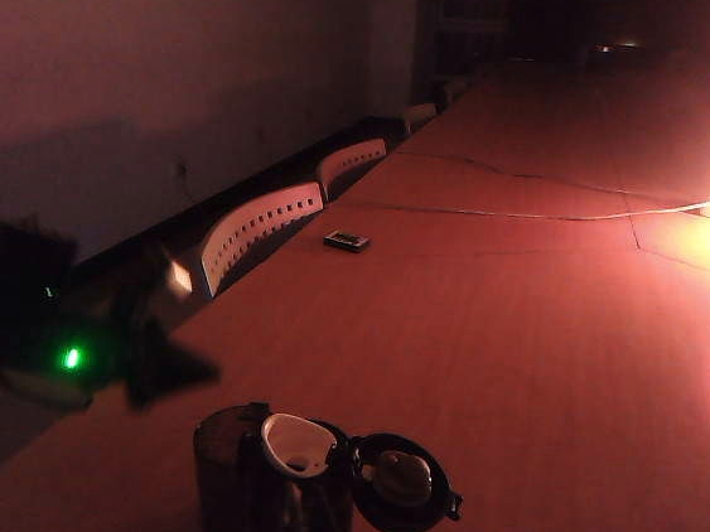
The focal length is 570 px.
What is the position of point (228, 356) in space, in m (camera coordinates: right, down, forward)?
(-0.174, 0.124, 0.786)

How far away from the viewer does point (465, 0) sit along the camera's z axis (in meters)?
6.093

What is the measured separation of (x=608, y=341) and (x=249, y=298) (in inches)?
22.14

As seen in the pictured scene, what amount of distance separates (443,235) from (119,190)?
206.9 centimetres

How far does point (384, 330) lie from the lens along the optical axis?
86.5 cm

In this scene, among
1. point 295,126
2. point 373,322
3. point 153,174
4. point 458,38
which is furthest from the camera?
point 458,38

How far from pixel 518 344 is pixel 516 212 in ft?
2.056

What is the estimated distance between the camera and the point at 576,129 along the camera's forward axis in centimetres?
236.6

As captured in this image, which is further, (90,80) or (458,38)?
(458,38)

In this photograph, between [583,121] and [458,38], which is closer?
[583,121]

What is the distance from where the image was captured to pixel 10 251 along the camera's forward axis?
430 mm

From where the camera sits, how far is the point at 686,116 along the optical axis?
2673 mm

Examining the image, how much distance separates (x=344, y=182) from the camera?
1.732 m

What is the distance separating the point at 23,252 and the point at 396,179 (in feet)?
4.157

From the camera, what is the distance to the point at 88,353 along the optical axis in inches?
18.52

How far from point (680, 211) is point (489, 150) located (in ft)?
2.254

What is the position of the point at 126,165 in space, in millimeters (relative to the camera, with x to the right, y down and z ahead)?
(-1115, -489, 2808)

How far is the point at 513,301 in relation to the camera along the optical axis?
966 millimetres

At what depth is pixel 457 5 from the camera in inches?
242.53

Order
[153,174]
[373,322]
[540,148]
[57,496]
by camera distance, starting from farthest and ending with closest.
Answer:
1. [153,174]
2. [540,148]
3. [373,322]
4. [57,496]

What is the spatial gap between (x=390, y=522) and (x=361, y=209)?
3.661 ft

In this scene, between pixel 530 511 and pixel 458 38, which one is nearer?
pixel 530 511

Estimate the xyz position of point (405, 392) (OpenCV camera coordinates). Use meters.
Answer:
(0.064, 0.160, 0.724)
